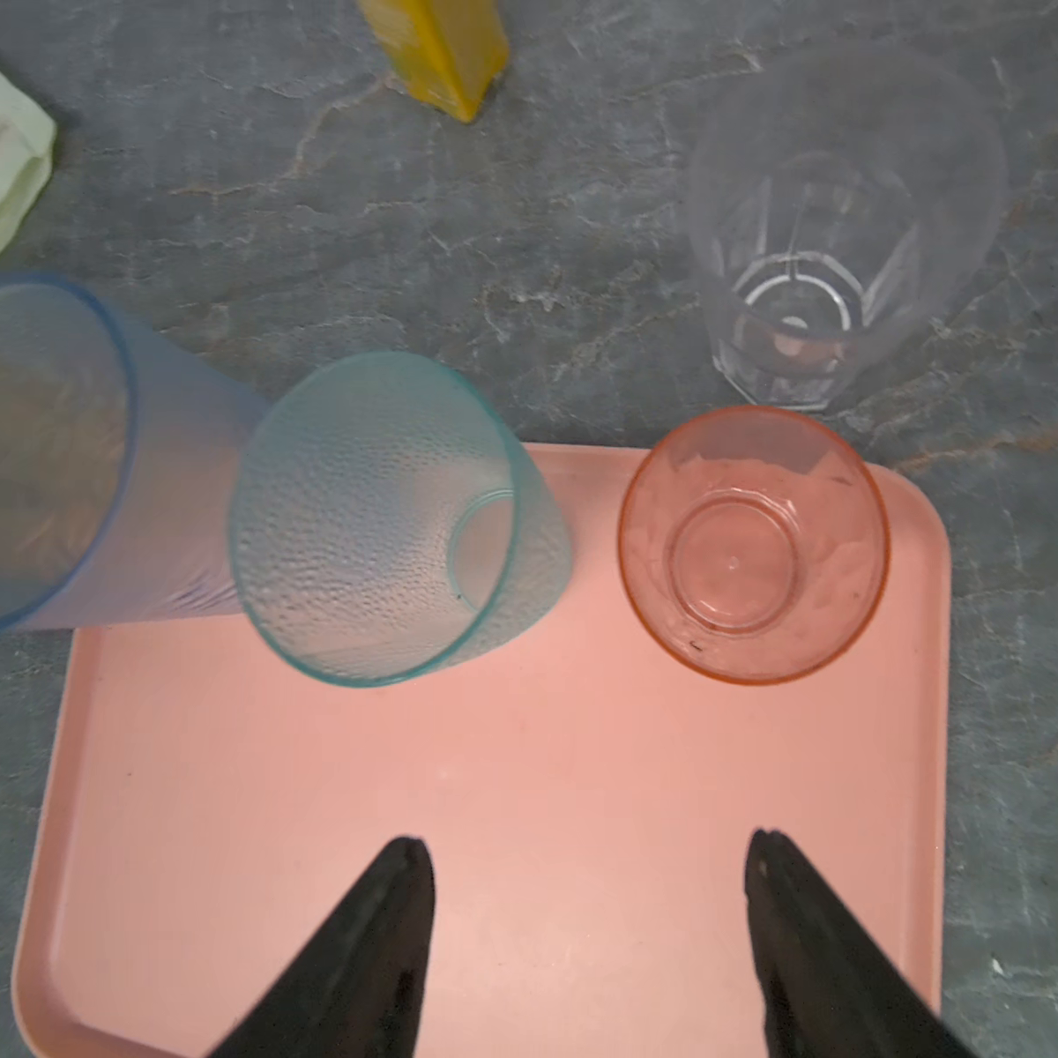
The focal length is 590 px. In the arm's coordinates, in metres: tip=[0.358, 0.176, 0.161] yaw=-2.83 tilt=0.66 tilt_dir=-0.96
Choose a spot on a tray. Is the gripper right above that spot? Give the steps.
Tray: pixel (490, 778)
Where the gripper would land: (660, 721)
Error right in the image ≈ -0.072 m
Error up in the image ≈ -0.023 m
Image right, in the arm's axes = (cos(yaw), sin(yaw)) = (cos(-2.83), sin(-2.83)) = (-0.952, -0.307)
Image up, in the arm's axes = (-sin(yaw), cos(yaw)) = (0.307, -0.952)
Move = error right × image right + error up × image up = -0.072 × (-0.952, -0.307) + (-0.023) × (0.307, -0.952) = (0.061, 0.044) m
New position = tip + move = (0.358, 0.176) + (0.061, 0.044) = (0.419, 0.220) m
Length of the move = √(0.061² + 0.044²) = 0.075 m
Lined up (within 0.02 m)? 0.075 ≥ 0.02, so no
